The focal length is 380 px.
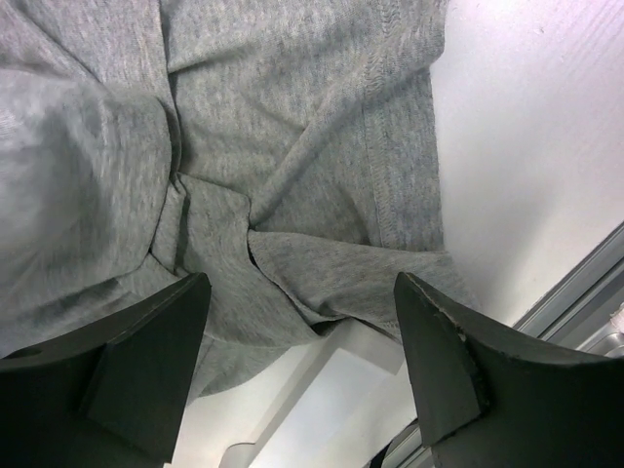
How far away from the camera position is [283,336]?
0.612 feet

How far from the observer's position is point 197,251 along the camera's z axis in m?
0.18

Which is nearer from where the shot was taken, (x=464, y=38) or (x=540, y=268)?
(x=464, y=38)

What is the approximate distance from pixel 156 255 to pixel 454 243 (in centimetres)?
13.6

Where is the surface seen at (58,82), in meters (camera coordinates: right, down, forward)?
(-0.103, -0.063, 0.151)

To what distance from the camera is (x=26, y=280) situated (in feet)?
0.59

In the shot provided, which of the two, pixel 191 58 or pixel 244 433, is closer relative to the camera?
pixel 191 58

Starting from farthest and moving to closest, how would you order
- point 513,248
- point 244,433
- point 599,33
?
point 244,433 > point 513,248 > point 599,33

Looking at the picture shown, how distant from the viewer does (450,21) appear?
125 mm

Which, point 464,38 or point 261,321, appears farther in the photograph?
point 261,321

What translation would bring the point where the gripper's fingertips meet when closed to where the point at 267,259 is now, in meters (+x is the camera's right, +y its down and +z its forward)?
(-0.015, -0.007, 0.020)

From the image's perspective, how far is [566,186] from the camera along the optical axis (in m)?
0.14

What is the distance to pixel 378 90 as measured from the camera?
12.3 cm

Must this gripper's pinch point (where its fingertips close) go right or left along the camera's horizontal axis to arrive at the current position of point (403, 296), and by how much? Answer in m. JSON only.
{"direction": "right", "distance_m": 0.037}

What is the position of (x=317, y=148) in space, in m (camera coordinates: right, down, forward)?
(0.001, -0.033, 0.138)

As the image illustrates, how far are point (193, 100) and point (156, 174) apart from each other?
0.04 metres

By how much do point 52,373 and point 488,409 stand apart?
0.08m

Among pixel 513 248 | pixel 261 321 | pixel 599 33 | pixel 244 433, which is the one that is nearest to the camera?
pixel 599 33

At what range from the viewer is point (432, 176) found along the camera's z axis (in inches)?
5.53

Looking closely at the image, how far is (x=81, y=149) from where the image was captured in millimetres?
159

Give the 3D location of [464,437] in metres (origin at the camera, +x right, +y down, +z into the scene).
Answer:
(0.032, 0.043, 0.081)

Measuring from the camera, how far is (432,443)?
0.10 metres

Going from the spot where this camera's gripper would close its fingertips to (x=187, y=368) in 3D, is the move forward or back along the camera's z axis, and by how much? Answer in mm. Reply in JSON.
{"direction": "back", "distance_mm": 23}

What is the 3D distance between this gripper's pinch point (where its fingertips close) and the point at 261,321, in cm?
4.7

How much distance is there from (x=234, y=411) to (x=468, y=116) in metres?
0.23

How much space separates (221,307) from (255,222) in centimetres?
5.1

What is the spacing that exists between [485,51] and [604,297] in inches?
4.37
